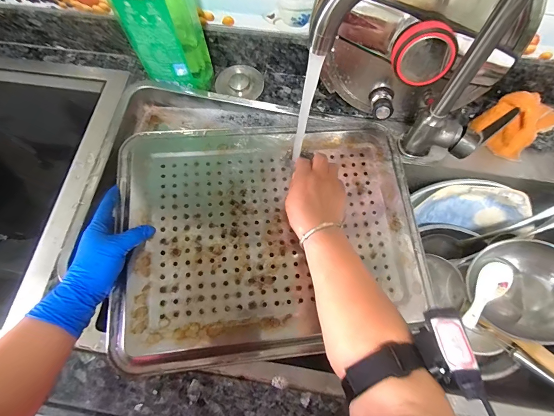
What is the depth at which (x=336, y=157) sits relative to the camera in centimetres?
47.9

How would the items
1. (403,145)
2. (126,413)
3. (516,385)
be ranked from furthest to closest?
(516,385), (403,145), (126,413)

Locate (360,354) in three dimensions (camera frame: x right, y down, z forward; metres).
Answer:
(0.075, 0.131, 0.275)

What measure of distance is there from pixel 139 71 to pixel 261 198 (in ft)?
1.05

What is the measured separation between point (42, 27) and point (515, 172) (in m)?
0.85

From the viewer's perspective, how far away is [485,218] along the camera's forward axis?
55.4 cm

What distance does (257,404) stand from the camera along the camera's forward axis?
15.37 inches

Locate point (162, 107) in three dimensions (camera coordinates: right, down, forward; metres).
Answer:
(-0.198, -0.174, 0.532)

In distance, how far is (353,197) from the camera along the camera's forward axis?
0.46 meters

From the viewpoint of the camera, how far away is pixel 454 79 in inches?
14.65

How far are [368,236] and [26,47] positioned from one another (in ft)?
2.32

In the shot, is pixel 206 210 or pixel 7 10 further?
pixel 7 10

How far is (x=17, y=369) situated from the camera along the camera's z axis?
0.30 meters

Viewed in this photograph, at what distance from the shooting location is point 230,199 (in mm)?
443

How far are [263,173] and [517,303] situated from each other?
1.514 ft

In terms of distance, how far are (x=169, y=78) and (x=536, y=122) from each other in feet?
1.90

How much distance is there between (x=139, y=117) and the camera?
517mm

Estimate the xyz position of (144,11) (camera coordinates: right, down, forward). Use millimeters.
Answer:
(-170, -253, 395)

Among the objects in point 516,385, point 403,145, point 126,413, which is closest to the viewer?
point 126,413

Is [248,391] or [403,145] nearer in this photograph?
[248,391]

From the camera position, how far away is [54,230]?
46.7 cm

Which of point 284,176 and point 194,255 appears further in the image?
point 284,176

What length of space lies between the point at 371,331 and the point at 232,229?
0.22 metres
